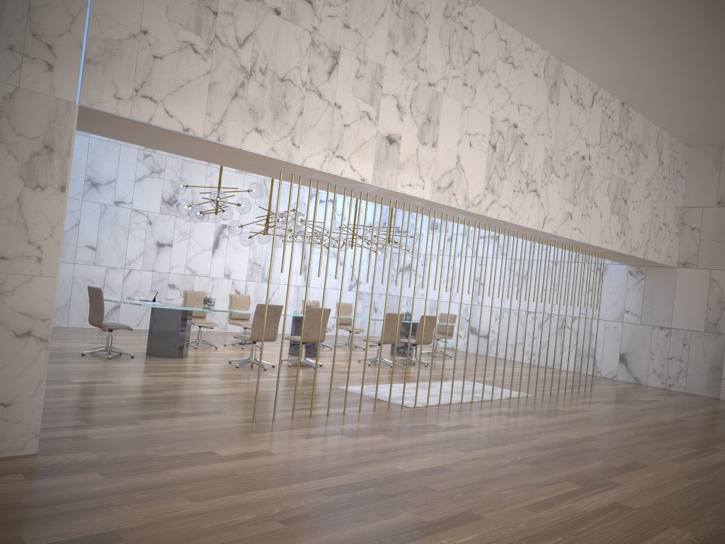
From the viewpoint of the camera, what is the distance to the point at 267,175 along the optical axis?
6.76 metres

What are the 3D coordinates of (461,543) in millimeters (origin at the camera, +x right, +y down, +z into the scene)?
(573, 1576, 3645)

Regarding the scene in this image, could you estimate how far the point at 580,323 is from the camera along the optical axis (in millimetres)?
14250

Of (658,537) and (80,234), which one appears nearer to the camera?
(658,537)

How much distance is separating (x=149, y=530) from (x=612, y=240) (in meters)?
9.32

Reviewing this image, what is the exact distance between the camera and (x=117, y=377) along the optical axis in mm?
7599

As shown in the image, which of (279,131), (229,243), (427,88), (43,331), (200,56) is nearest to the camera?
(43,331)

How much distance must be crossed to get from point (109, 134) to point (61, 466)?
2.82m

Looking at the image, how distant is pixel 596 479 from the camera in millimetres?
5346

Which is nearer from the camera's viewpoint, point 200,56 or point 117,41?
point 117,41

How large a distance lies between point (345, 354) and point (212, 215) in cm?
453

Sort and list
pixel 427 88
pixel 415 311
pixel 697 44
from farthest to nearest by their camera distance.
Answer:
pixel 415 311, pixel 697 44, pixel 427 88

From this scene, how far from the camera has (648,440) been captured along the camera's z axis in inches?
286

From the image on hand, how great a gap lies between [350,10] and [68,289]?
870cm

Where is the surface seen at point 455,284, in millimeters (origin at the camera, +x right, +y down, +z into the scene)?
(2498, 332, 16844)

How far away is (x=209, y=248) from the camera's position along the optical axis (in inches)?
564

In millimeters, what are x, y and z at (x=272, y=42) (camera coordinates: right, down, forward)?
(-801, -2055, 5617)

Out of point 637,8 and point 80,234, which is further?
point 80,234

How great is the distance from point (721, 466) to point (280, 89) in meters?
5.73

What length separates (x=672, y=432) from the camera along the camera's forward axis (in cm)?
799

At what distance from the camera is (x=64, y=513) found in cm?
347

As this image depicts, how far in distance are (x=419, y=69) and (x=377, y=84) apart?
72 centimetres

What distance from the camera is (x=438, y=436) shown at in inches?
249
